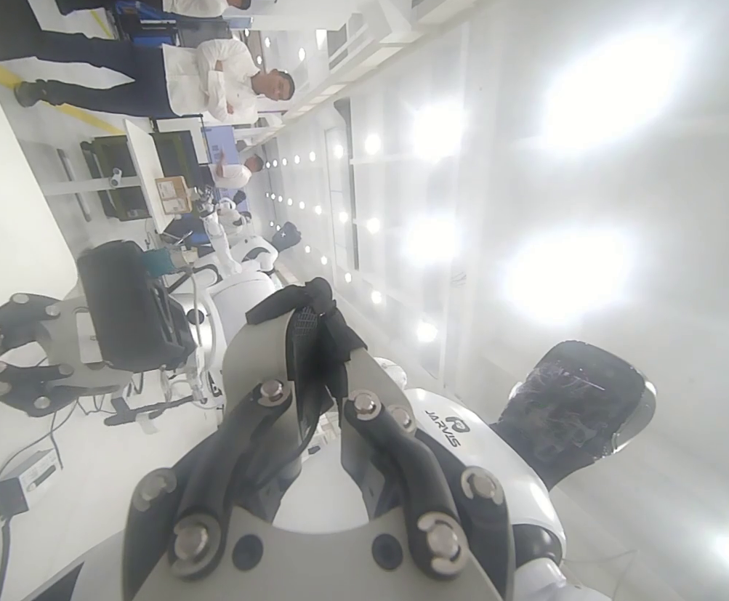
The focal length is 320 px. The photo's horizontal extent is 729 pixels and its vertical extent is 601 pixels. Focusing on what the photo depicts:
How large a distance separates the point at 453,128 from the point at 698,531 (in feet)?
16.256

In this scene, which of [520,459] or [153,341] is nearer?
[153,341]

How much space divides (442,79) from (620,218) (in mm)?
2747

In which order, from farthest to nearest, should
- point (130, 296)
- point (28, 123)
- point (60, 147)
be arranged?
point (60, 147) > point (28, 123) > point (130, 296)

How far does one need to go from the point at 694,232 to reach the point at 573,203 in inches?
37.07

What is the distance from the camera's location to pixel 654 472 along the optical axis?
3514 millimetres

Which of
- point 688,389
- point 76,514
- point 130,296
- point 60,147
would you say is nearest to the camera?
point 130,296

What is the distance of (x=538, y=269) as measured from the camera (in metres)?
4.000

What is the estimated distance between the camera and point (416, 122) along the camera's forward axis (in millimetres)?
4957

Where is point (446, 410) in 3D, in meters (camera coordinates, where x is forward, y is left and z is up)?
(0.521, -0.125, -0.176)

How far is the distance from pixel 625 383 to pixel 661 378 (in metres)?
3.716

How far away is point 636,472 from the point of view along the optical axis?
3625mm

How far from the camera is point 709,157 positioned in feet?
9.555

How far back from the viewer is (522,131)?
3893mm

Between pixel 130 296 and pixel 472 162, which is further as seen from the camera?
pixel 472 162

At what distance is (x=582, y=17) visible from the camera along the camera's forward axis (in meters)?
3.374

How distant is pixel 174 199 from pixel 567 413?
243.6 centimetres

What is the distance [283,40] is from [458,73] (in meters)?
3.086

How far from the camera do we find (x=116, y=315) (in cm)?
15.7

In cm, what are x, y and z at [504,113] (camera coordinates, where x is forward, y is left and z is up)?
(402.0, -151.7, 207.9)

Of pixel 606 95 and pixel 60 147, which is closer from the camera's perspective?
pixel 60 147

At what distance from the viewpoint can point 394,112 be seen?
5243 millimetres

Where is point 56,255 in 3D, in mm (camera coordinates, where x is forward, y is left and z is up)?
(524, 555, 80)
